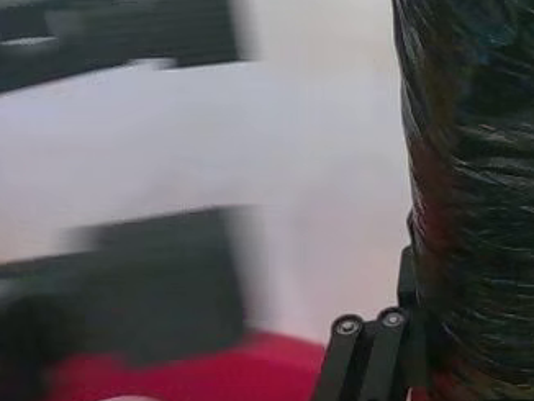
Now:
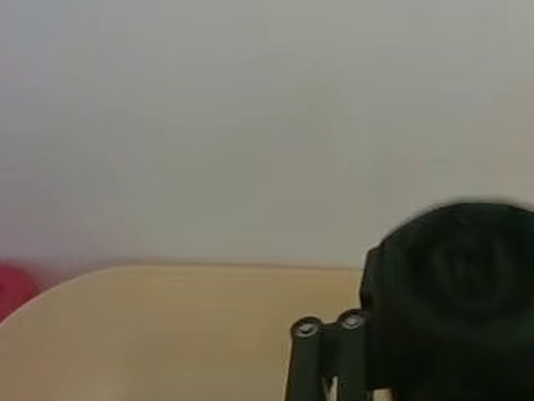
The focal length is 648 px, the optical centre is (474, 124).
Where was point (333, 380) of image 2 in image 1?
on the gripper
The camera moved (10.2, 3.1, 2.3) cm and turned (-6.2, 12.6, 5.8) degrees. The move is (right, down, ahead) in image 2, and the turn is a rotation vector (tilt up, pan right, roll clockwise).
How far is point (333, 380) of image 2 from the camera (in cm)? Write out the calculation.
In image 1: it moves with the camera, so can't triangulate
Depth ≈ 13.8 cm
